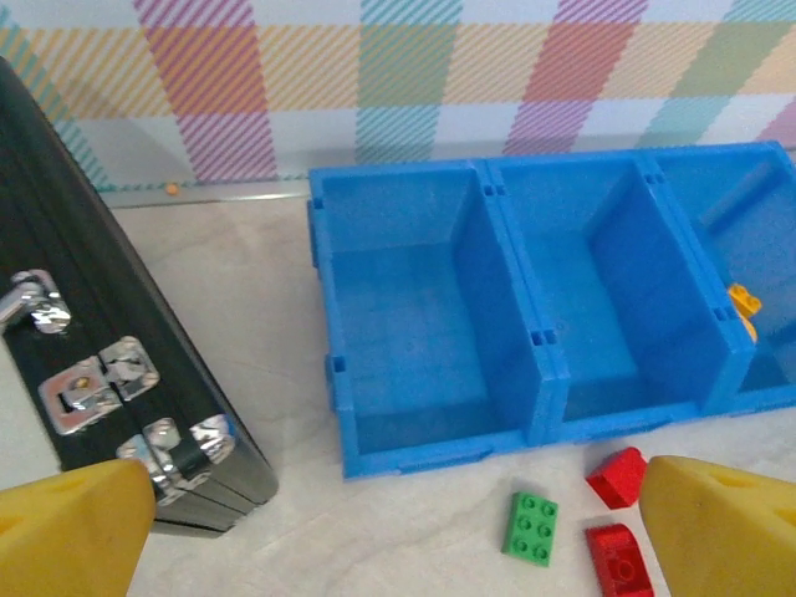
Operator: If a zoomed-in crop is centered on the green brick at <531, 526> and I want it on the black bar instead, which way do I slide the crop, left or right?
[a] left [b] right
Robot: [a]
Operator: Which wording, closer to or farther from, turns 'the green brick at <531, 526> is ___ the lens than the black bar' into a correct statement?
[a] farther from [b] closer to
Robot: [a]
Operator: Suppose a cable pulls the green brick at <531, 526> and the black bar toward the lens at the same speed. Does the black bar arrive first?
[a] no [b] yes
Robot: [b]
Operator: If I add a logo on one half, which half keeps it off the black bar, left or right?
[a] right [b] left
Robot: [a]
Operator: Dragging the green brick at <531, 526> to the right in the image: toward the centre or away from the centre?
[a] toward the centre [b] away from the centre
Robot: [b]
